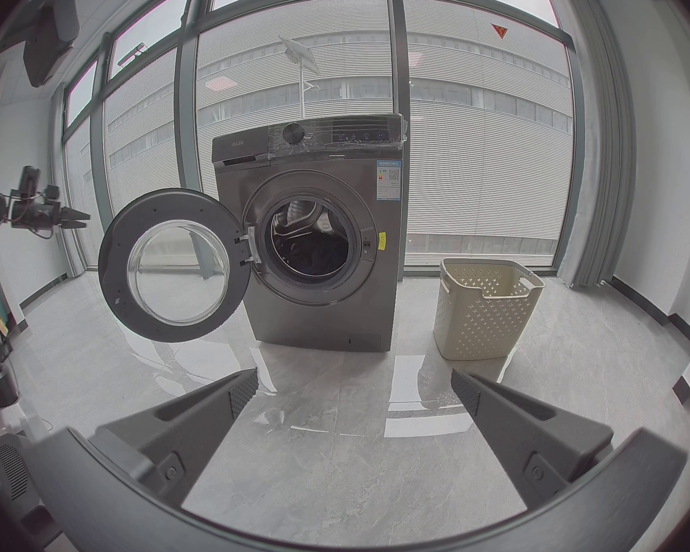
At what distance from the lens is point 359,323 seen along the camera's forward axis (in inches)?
29.64

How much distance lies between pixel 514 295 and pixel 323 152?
92.9 centimetres

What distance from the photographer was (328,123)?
471 millimetres

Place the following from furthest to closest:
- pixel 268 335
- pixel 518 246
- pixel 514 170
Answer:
pixel 518 246
pixel 514 170
pixel 268 335

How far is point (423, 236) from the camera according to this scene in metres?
1.331

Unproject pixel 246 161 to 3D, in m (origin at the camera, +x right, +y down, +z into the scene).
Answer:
(-0.297, -0.337, 0.535)

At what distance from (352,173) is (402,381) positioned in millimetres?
705

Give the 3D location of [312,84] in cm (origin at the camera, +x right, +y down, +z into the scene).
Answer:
(-20.5, -116.3, 96.5)

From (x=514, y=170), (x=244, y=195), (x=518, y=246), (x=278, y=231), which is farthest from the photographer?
(x=518, y=246)

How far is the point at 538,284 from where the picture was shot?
59.4 cm

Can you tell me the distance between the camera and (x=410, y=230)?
131.9 cm

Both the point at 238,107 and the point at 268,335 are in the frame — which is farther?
the point at 238,107

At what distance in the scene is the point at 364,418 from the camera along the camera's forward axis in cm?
57.8

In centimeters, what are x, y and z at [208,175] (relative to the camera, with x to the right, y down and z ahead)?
(-102.1, -73.5, 127.7)

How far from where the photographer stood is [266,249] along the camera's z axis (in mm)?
673

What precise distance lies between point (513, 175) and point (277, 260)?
1536mm

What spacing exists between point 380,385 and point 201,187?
1.711m

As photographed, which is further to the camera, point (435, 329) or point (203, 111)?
point (203, 111)

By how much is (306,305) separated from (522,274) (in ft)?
2.899

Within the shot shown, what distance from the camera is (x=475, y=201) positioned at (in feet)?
3.860

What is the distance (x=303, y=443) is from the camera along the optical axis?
19.95 inches

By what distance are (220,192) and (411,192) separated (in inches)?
41.34

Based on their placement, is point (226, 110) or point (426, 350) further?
point (226, 110)
